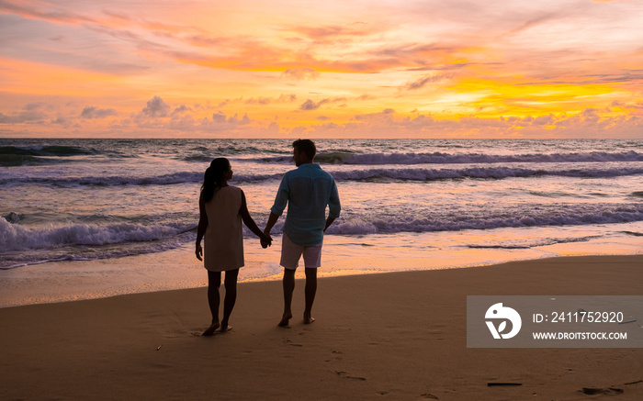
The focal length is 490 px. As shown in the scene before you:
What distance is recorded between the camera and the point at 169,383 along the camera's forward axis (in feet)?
11.4

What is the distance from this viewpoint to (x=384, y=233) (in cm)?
1123

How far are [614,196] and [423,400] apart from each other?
18.2m

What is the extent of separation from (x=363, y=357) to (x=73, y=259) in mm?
6314

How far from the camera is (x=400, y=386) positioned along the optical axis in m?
3.40

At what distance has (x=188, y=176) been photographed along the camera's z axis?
943 inches

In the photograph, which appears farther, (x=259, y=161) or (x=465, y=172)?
(x=259, y=161)

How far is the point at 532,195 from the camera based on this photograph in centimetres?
1803

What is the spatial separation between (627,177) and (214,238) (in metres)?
29.9

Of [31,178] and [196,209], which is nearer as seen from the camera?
[196,209]

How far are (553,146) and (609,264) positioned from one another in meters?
67.9

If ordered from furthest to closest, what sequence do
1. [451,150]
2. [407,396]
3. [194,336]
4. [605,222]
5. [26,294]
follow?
[451,150] > [605,222] > [26,294] > [194,336] > [407,396]

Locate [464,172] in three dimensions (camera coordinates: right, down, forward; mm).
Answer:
(8561, -1652, 29109)

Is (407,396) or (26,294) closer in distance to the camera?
(407,396)

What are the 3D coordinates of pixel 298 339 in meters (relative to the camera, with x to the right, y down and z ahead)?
(-0.21, 1.26, 4.41)

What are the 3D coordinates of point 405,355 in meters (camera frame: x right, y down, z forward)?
(0.69, 1.27, 3.97)

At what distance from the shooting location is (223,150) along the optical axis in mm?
48219

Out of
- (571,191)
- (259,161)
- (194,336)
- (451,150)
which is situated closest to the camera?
(194,336)

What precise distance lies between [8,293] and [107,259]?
2186 millimetres

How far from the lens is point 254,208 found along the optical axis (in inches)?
556

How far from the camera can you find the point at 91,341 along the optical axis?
4391 mm

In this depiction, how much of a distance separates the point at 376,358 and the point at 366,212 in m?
9.73

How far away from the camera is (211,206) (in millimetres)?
4516
